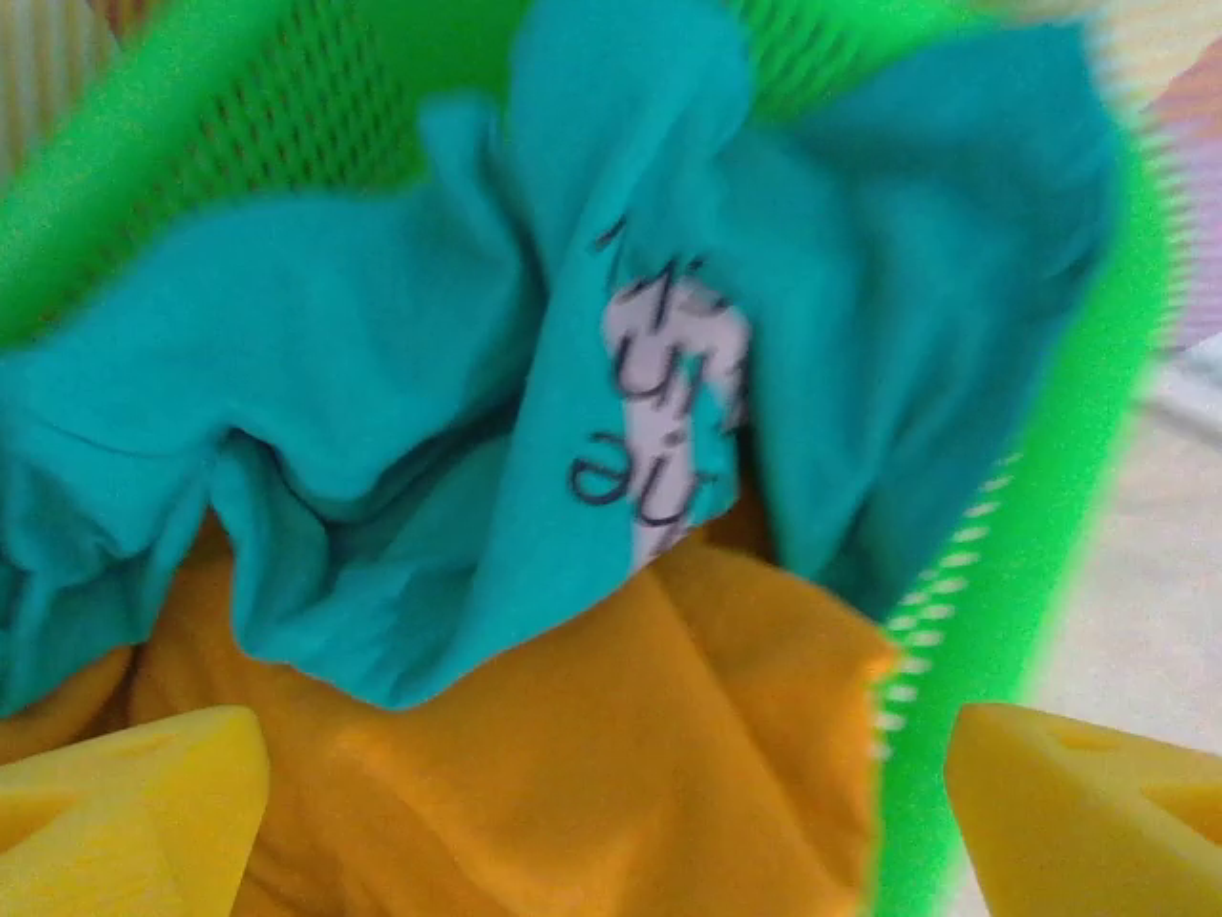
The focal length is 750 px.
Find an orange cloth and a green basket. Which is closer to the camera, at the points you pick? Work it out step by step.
Orange cloth: at (573, 765), depth ≈ 15.1 cm
Green basket: at (115, 172), depth ≈ 18.6 cm
Compare the depths: 15.1 < 18.6
Closer to the camera: orange cloth
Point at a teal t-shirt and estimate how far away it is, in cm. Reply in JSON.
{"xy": [478, 383], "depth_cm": 15.6}
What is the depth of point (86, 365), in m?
0.130
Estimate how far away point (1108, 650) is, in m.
0.263
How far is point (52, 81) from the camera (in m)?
0.207
